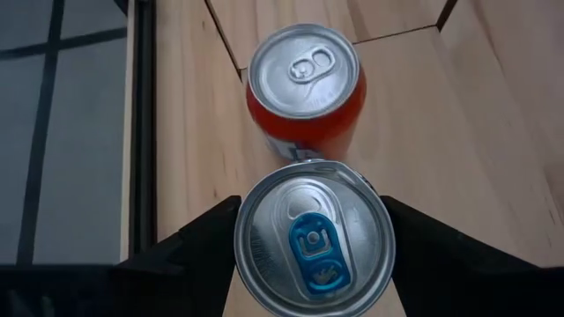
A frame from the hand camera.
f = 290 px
Of the surface at x=458, y=225 and the surface at x=211, y=121, the camera is farther from the surface at x=211, y=121.
Checking the surface at x=207, y=207 against the surface at x=359, y=85, the one with less depth is the surface at x=359, y=85.
From the surface at x=434, y=296 to the surface at x=57, y=199 it is 61.2 in.
Seen from the camera, of the surface at x=434, y=296 and the surface at x=425, y=61 the further one is the surface at x=425, y=61.
The surface at x=211, y=121 lies at a distance from the surface at x=458, y=225 of about 10.2 in.
In this image, the depth of the surface at x=57, y=199 is roughly 48.4 in.
